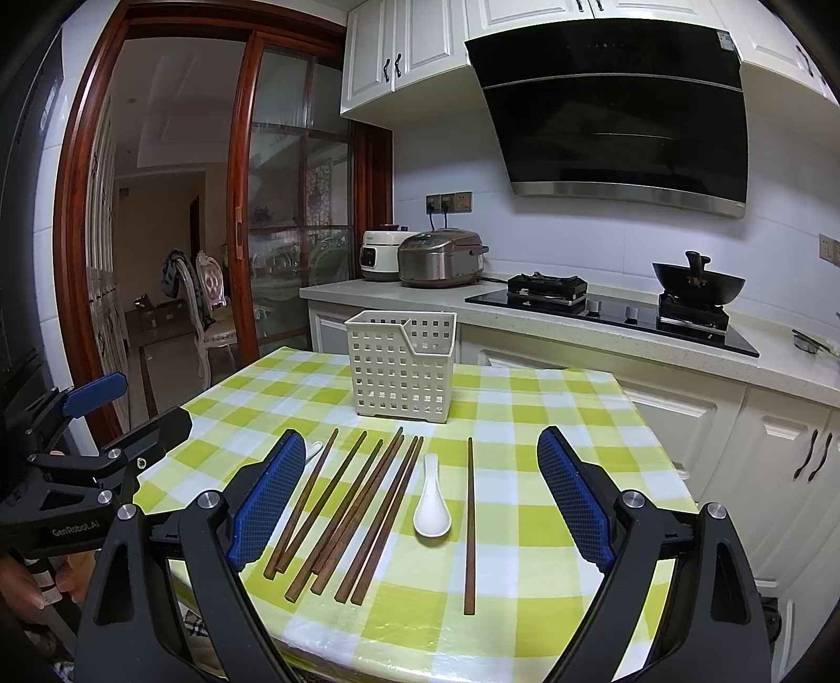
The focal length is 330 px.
Any idea how wide the cream perforated utensil basket near <400, 352> is?
1) 84 millimetres
2) 455 millimetres
3) 148 millimetres
4) 259 millimetres
=> 3) 148 millimetres
Depth to the cream perforated utensil basket near <400, 352>, please.
1) 1064 millimetres
2) 685 millimetres
3) 440 millimetres
=> 3) 440 millimetres
What distance separates the wok near <695, 285> from the camera?
1) 572 millimetres
2) 1139 millimetres
3) 4523 millimetres
4) 2270 millimetres
=> 1) 572 millimetres
How far apart are the cream perforated utensil basket near <400, 352> and the white spoon near <433, 520> in real space, point to point?
1) 438 millimetres
2) 232 millimetres
=> 2) 232 millimetres
